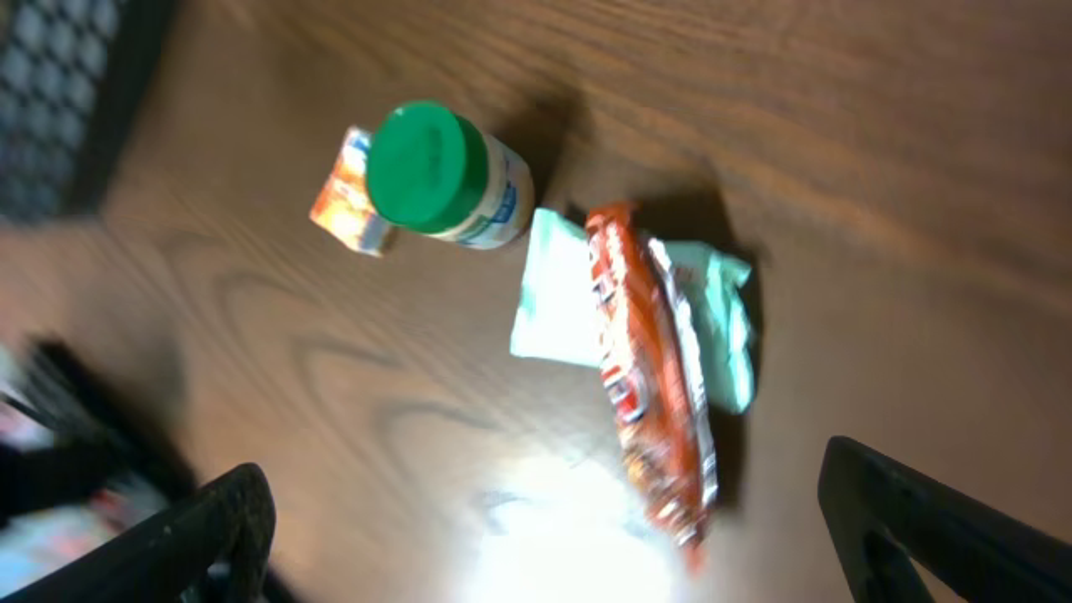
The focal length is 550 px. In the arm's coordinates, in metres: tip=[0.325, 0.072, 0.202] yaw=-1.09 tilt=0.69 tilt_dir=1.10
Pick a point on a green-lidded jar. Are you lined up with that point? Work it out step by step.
Green-lidded jar: pixel (448, 176)
Where the gripper would land if lowered straight down: (691, 415)
Error right in the picture ≈ -0.106 m
Error up in the picture ≈ 0.113 m
Picture right, in the arm's axes = (cos(yaw), sin(yaw)) = (cos(-1.09), sin(-1.09)) = (0.462, -0.887)
Picture up, in the arm's axes = (-sin(yaw), cos(yaw)) = (0.887, 0.462)
Move = error right × picture right + error up × picture up = -0.106 × (0.462, -0.887) + 0.113 × (0.887, 0.462) = (0.051, 0.146) m
Target = tip + move = (0.325, 0.072) + (0.051, 0.146) = (0.376, 0.218) m
Length of the move = √(0.051² + 0.146²) = 0.155 m
Lined up (within 0.02 m)? 0.155 ≥ 0.02, so no
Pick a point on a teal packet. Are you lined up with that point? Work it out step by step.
Teal packet: pixel (556, 324)
Where the gripper would land if lowered straight down: (691, 415)
Error right in the picture ≈ -0.074 m
Error up in the picture ≈ 0.044 m
Picture right, in the arm's axes = (cos(yaw), sin(yaw)) = (cos(-1.09), sin(-1.09)) = (0.462, -0.887)
Picture up, in the arm's axes = (-sin(yaw), cos(yaw)) = (0.887, 0.462)
Move = error right × picture right + error up × picture up = -0.074 × (0.462, -0.887) + 0.044 × (0.887, 0.462) = (0.005, 0.086) m
Target = tip + move = (0.325, 0.072) + (0.005, 0.086) = (0.330, 0.158) m
Length of the move = √(0.005² + 0.086²) = 0.086 m
Lined up (within 0.02 m)? 0.086 ≥ 0.02, so no
